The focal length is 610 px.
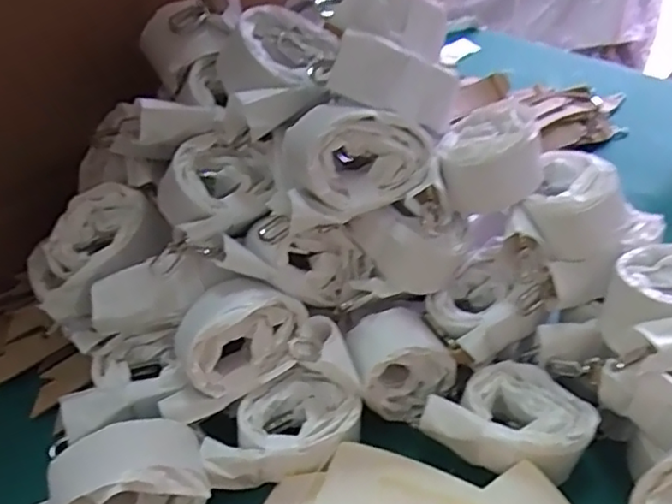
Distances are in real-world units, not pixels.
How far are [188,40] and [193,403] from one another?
0.936 feet

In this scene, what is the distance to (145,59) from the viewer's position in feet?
1.77

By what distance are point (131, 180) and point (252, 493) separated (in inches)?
10.38

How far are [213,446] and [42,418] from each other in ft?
0.55

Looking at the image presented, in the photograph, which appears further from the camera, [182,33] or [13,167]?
[13,167]

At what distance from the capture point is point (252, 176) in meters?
0.48

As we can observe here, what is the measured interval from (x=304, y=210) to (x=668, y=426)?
284 millimetres

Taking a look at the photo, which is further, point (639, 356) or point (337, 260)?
point (337, 260)

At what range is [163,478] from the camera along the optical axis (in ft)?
1.28

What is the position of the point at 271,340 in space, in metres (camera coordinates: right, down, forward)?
(-0.046, 0.064, 0.443)

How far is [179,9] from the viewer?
0.49 metres

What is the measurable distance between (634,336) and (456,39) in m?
0.99

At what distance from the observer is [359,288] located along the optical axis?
462 mm

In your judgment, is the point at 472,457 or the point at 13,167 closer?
the point at 472,457

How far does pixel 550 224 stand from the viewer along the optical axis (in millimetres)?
430

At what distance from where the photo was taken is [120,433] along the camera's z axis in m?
0.42

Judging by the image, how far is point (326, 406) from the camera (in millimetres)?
447

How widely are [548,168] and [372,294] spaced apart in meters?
0.17

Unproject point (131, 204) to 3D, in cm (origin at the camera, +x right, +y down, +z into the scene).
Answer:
(-16.5, -3.8, 50.5)

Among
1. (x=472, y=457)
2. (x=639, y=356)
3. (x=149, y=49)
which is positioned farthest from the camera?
(x=149, y=49)

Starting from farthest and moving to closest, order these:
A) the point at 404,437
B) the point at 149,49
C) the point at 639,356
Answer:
the point at 149,49 → the point at 404,437 → the point at 639,356

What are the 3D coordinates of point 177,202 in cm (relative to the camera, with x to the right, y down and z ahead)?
(-11.8, -3.7, 46.2)

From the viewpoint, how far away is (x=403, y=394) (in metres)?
0.47
